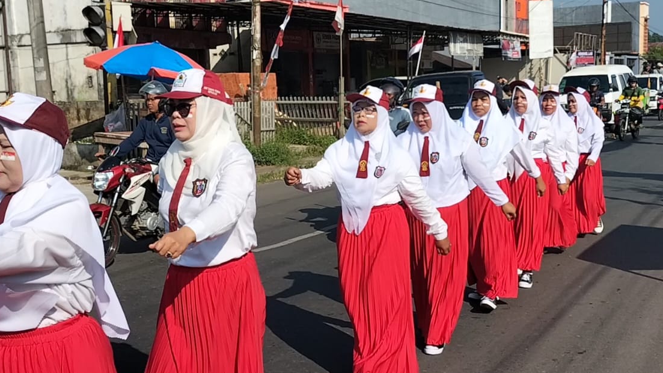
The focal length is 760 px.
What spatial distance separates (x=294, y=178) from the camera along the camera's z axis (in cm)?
440

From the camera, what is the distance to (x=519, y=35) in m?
39.8

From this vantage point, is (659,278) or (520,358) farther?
(659,278)

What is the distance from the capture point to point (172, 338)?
3.29m

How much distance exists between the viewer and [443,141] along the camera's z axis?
5.61 metres

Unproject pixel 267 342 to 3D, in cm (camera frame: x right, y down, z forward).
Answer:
(-46, 112, 548)

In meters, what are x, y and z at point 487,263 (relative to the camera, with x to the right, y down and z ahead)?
(1.28, 0.63, 6.30)

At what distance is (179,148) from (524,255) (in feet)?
14.9

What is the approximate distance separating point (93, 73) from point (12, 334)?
2101 cm

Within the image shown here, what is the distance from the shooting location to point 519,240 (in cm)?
713

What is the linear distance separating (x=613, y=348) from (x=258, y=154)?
455 inches

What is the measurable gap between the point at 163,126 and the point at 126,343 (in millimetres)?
3260

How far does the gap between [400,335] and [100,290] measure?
2.31 meters

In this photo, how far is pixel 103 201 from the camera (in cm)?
779

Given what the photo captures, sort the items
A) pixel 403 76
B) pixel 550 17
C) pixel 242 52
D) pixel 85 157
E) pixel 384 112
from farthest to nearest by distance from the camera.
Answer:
pixel 550 17 > pixel 403 76 > pixel 242 52 > pixel 85 157 > pixel 384 112

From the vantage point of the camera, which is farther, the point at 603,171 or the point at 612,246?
the point at 603,171

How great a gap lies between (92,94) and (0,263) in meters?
21.6

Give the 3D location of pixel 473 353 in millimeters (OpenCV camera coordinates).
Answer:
(991, 1161, 5293)

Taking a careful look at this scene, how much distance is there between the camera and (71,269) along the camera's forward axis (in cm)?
248

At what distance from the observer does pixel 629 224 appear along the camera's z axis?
9.97m

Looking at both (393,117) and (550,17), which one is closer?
(393,117)

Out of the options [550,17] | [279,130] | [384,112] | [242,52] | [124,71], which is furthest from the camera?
[550,17]

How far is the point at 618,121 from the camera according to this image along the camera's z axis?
70.3 feet
